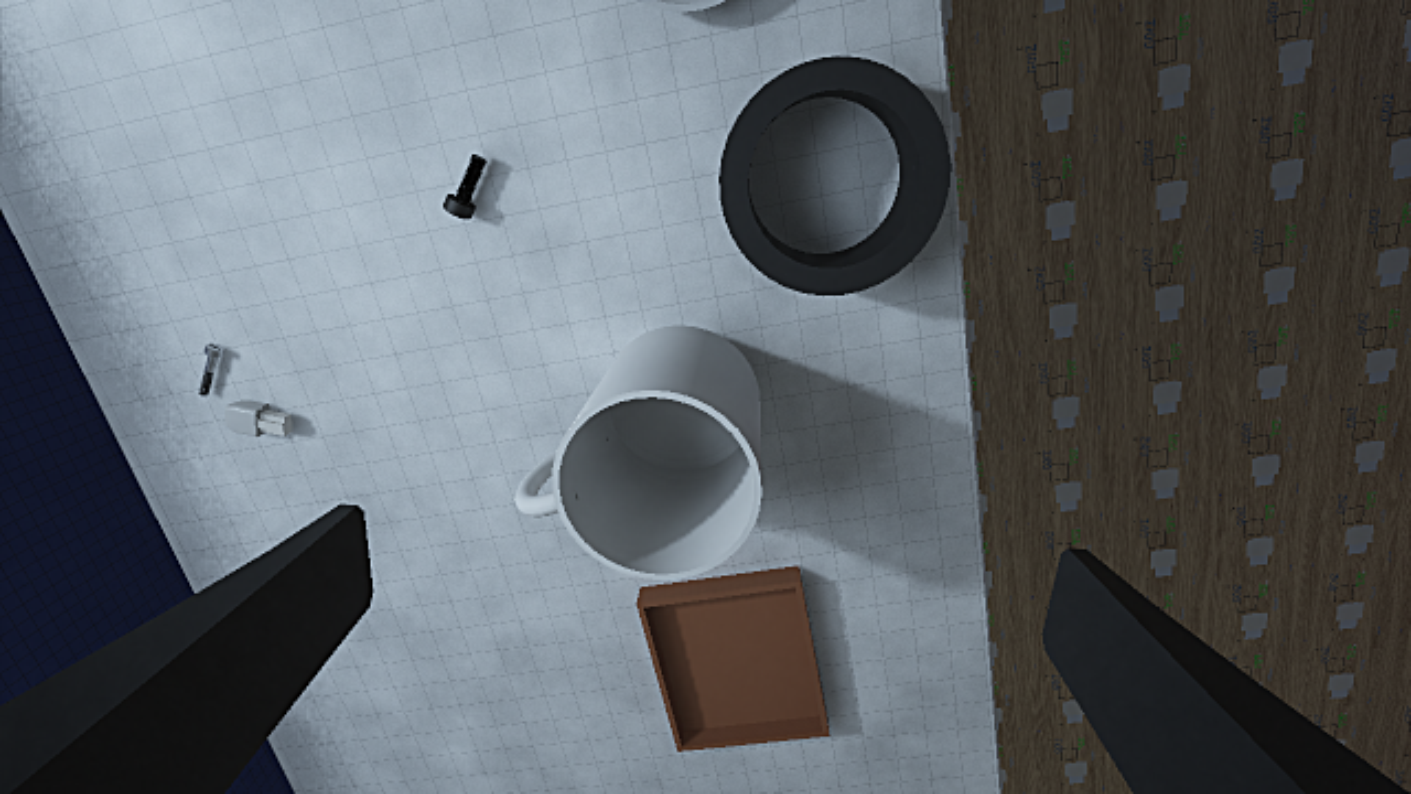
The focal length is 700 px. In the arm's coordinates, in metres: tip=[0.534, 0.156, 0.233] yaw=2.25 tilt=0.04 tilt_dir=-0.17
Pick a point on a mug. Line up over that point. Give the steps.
Mug: pixel (660, 457)
Spot straight below the gripper: (742, 262)
Gap right in the image ≈ -0.042 m
Gap up in the image ≈ -0.115 m
Image right, in the arm's axes = (cos(yaw), sin(yaw)) = (cos(2.25), sin(2.25)) = (-0.628, 0.778)
Image up, in the arm's axes = (-sin(yaw), cos(yaw)) = (-0.778, -0.628)
Move = gap right * image right + gap up * image up = -0.042 * (-0.628, 0.778) + (-0.115) * (-0.778, -0.628) = (0.116, 0.040) m
Target = tip + move = (0.534, 0.156) + (0.116, 0.040) = (0.650, 0.196) m
Length of the move = sqrt(0.116^2 + 0.040^2) = 0.123 m
Already lined up (within 0.02 m)? 0.123 >= 0.02, so no
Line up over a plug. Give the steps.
Plug: pixel (256, 420)
Spot straight below the gripper: (742, 262)
Gap right in the image ≈ -0.279 m
Gap up in the image ≈ -0.105 m
Image right, in the arm's axes = (cos(yaw), sin(yaw)) = (cos(2.25), sin(2.25)) = (-0.628, 0.778)
Image up, in the arm's axes = (-sin(yaw), cos(yaw)) = (-0.778, -0.628)
Move = gap right * image right + gap up * image up = -0.279 * (-0.628, 0.778) + (-0.105) * (-0.778, -0.628) = (0.257, -0.151) m
Target = tip + move = (0.534, 0.156) + (0.257, -0.151) = (0.791, 0.005) m
Length of the move = sqrt(0.257^2 + (-0.151)^2) = 0.298 m
Already lined up (within 0.02 m)? 0.298 >= 0.02, so no
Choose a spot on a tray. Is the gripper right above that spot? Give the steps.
Tray: pixel (735, 658)
Spot straight below the gripper: (742, 262)
Gap right in the image ≈ 0.010 m
Gap up in the image ≈ -0.256 m
Image right, in the arm's axes = (cos(yaw), sin(yaw)) = (cos(2.25), sin(2.25)) = (-0.628, 0.778)
Image up, in the arm's axes = (-sin(yaw), cos(yaw)) = (-0.778, -0.628)
Move = gap right * image right + gap up * image up = 0.010 * (-0.628, 0.778) + (-0.256) * (-0.778, -0.628) = (0.193, 0.169) m
Target = tip + move = (0.534, 0.156) + (0.193, 0.169) = (0.727, 0.325) m
Length of the move = sqrt(0.193^2 + 0.169^2) = 0.257 m
Lined up (within 0.02 m)? 0.257 >= 0.02, so no
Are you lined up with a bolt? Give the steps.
Bolt: pixel (466, 190)
Spot straight below the gripper: (742, 262)
Gap right in the image ≈ -0.145 m
Gap up in the image ≈ 0.031 m
Image right, in the arm's axes = (cos(yaw), sin(yaw)) = (cos(2.25), sin(2.25)) = (-0.628, 0.778)
Image up, in the arm's axes = (-sin(yaw), cos(yaw)) = (-0.778, -0.628)
Move = gap right * image right + gap up * image up = -0.145 * (-0.628, 0.778) + 0.031 * (-0.778, -0.628) = (0.067, -0.132) m
Target = tip + move = (0.534, 0.156) + (0.067, -0.132) = (0.601, 0.024) m
Length of the move = sqrt(0.067^2 + (-0.132)^2) = 0.148 m
Lined up (within 0.02 m)? 0.148 >= 0.02, so no
